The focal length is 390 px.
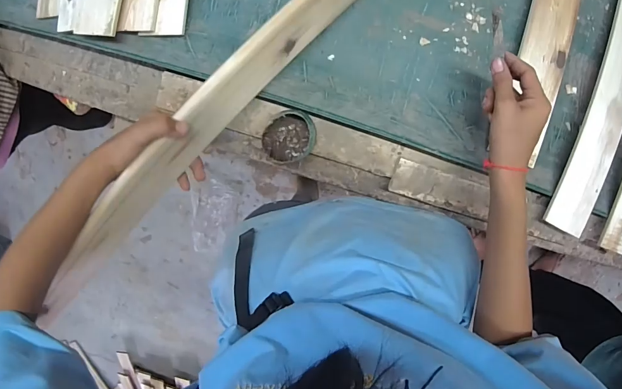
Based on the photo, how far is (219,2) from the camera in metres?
0.479

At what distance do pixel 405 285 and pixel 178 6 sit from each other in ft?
1.454

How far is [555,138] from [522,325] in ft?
0.889

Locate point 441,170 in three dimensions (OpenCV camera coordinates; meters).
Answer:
(0.168, -0.029, 0.487)

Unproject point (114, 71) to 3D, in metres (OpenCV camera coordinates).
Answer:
(-0.307, -0.184, 0.529)

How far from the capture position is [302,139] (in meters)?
0.483

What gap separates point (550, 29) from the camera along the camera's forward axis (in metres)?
0.411

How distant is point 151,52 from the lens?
47.5 centimetres

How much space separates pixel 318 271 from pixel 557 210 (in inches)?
12.75

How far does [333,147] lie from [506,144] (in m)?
0.229

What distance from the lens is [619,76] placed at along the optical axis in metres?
0.402

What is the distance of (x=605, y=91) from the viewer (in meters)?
0.414

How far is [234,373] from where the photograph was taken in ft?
0.920

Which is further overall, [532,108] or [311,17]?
[311,17]

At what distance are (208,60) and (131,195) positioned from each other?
7.87 inches

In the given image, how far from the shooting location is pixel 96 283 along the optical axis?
160.4cm

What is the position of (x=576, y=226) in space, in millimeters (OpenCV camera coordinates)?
(360, 51, 443)

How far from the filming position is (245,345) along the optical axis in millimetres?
308

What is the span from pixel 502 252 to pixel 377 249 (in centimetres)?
13.1
